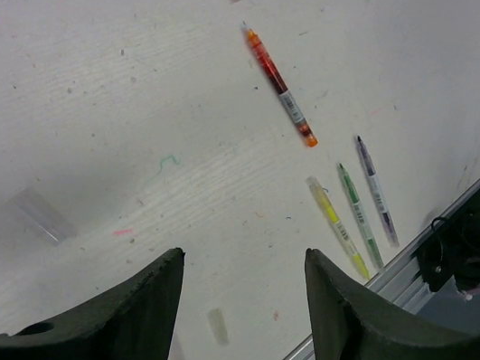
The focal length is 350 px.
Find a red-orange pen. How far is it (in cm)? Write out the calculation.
Location: (261, 55)
Opposite edges: (243, 23), (314, 146)
Size in the image = √((314 − 243)² + (146 − 23)²) = 142 px
Physical size ≈ 12.2 cm
Distance = focal length × physical size / size in the image = 350 × 12.2 / 142 = 30.1 cm
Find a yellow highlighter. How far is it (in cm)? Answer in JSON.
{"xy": [315, 188], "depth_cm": 34.5}
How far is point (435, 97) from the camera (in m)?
0.428
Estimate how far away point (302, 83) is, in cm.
32.4
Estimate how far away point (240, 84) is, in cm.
29.2
